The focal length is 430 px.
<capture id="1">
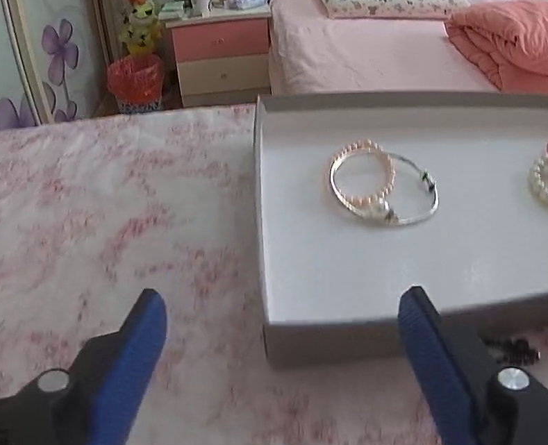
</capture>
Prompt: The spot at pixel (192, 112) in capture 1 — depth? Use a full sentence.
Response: From where the picture was taken, the spot at pixel (192, 112) in capture 1 is about 0.38 metres away.

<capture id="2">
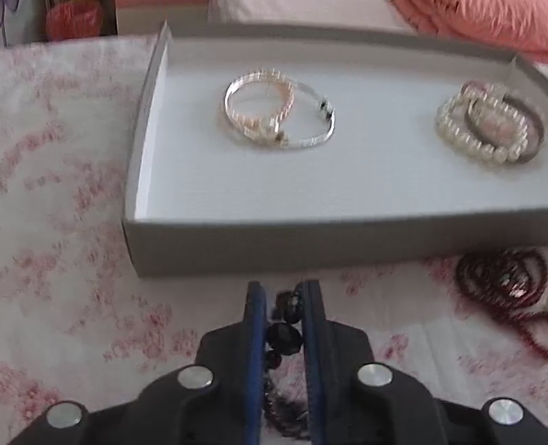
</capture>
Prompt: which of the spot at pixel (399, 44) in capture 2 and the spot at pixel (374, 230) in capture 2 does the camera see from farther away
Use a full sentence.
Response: In terms of distance to the camera, between the spot at pixel (399, 44) in capture 2 and the spot at pixel (374, 230) in capture 2 the larger belongs to the spot at pixel (399, 44) in capture 2.

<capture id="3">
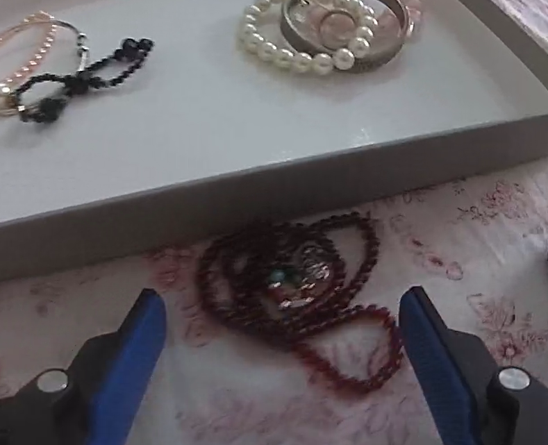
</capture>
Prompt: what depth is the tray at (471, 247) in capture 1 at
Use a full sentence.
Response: The distance from the camera to the tray at (471, 247) in capture 1 is 0.23 metres.

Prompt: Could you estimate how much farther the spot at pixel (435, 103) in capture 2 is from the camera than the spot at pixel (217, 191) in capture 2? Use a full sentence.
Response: The spot at pixel (435, 103) in capture 2 is farther from the camera than the spot at pixel (217, 191) in capture 2 by 0.08 metres.

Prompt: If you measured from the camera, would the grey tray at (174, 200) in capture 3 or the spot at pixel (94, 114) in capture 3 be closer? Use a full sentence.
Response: Of the grey tray at (174, 200) in capture 3 and the spot at pixel (94, 114) in capture 3, nearest the camera position is the grey tray at (174, 200) in capture 3.

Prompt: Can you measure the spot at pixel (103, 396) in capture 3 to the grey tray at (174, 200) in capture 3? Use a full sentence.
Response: The Euclidean distance from the spot at pixel (103, 396) in capture 3 to the grey tray at (174, 200) in capture 3 measures 0.06 metres.

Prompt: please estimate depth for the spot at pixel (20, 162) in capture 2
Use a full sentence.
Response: From where the picture was taken, the spot at pixel (20, 162) in capture 2 is about 0.22 metres away.

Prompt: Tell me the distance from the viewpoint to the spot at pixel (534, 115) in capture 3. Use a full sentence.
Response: The camera is separated from the spot at pixel (534, 115) in capture 3 by 0.13 metres.

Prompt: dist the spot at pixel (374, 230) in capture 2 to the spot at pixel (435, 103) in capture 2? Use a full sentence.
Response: The straight-line distance between the spot at pixel (374, 230) in capture 2 and the spot at pixel (435, 103) in capture 2 is 0.18 metres.

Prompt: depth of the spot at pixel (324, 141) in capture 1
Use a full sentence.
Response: The spot at pixel (324, 141) in capture 1 appears at a camera distance of 0.32 metres.

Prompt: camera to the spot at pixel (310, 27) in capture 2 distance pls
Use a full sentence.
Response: The z-distance from the camera to the spot at pixel (310, 27) in capture 2 is 0.31 metres.

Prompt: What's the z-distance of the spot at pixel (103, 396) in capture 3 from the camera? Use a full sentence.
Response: The spot at pixel (103, 396) in capture 3 appears at a camera distance of 0.08 metres.

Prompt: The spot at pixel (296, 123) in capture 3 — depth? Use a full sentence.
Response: Relative to the camera, the spot at pixel (296, 123) in capture 3 sits at a depth of 0.17 metres.

